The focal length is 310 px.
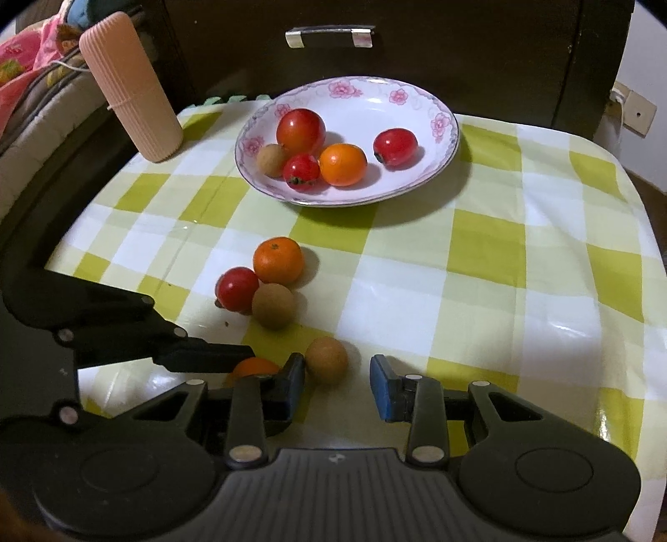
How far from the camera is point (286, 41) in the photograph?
25.9 centimetres

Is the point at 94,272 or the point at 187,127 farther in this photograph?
the point at 187,127

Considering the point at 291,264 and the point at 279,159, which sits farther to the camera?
the point at 279,159

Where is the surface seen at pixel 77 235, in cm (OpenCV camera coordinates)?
(-30.2, -6.4, 26.5)

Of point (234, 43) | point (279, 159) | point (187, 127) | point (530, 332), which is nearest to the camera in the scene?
point (530, 332)

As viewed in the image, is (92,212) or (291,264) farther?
(92,212)

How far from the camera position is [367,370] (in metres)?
0.174

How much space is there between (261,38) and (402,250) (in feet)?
0.974

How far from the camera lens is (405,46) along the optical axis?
0.226 m

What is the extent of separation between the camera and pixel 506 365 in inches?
6.26

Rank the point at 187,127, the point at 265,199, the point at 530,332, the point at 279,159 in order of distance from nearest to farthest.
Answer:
the point at 530,332 → the point at 279,159 → the point at 265,199 → the point at 187,127

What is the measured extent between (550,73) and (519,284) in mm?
207

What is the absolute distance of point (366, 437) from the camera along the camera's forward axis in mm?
155

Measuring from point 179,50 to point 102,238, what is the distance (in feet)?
0.934

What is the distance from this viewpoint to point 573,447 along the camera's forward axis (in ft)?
0.151

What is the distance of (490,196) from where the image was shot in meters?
0.217

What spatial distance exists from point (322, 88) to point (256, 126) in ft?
0.276

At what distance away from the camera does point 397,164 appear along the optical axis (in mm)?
224

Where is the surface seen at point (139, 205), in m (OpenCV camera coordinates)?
(-0.207, -0.089, 0.272)

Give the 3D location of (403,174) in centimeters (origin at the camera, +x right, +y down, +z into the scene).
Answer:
(5.3, -9.0, 22.7)

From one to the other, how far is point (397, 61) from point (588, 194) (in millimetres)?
219

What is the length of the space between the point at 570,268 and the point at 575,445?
0.580 ft

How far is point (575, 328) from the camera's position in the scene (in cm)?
15.4
